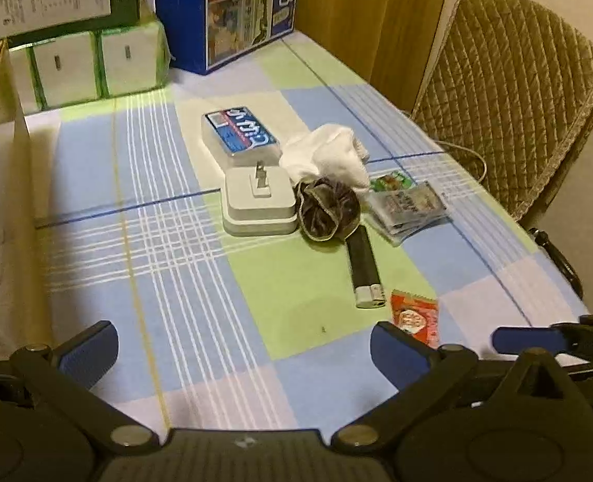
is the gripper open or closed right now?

open, jaws wide apart

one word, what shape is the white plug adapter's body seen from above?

square

Out of the quilted chair at pixel 510,98 and the white dock at pixel 258,202, which is closer in?

Closer: the white dock

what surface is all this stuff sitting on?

It's on a table covered with a blue, green and white checked tablecloth.

Measure the straight-line distance from the blue-labelled box at pixel 238,134 to the white dock at pixel 258,202. [cm] Round it.

I get 9 cm.

Where along the depth axis is point 183,344, counting from the camera (cm)? Round it.

Roughly 24 cm from the viewpoint.

So how far away from us is point 520,377 in this picture (cm)? Round it.

Maybe 8 cm.

